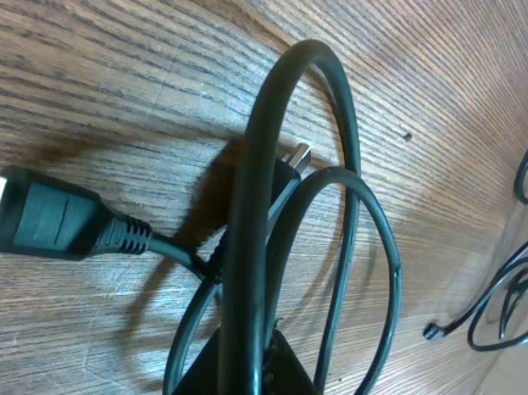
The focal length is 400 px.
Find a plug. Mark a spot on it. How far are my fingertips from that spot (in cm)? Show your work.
Where the fingertips would meet: pixel (249, 348), depth ≈ 9.5 cm
Plug: pixel (34, 215), depth ≈ 7.3 cm
Ahead = object depth - fingertip depth = 7.3 - 9.5 = -2.2 cm
Right of the fingertips ≈ -4.0 cm
Down from the fingertips ≈ -3.3 cm
Distance = √(ahead² + right² + down²) = √((-2.2)² + (-4.0)² + (-3.3)²) = 5.6 cm
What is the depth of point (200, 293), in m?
0.130
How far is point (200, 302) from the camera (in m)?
0.130
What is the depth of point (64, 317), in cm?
10.9
